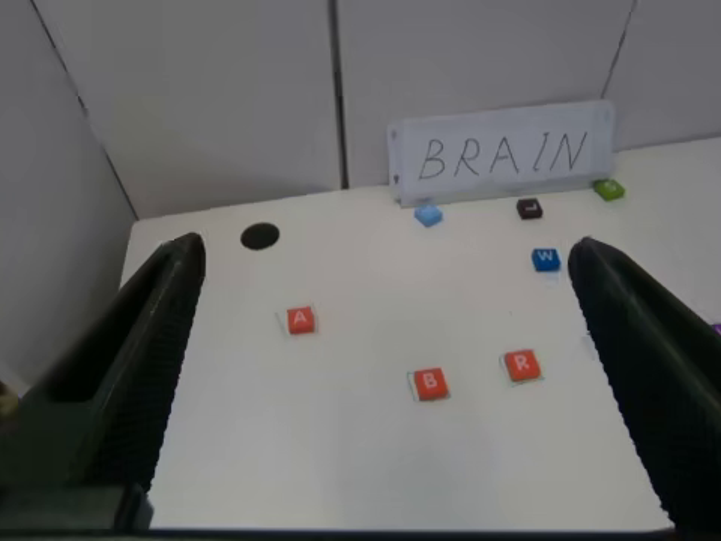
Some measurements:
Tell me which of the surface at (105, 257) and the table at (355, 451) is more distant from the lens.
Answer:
The surface at (105, 257), it's more distant.
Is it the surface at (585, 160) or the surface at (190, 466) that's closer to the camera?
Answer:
The surface at (190, 466) is nearer the lens.
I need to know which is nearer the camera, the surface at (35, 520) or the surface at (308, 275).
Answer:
Looks like the surface at (35, 520).
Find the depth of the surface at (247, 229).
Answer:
Roughly 28.9 in.
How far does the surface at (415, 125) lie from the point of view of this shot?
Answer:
Maybe 28.2 in.
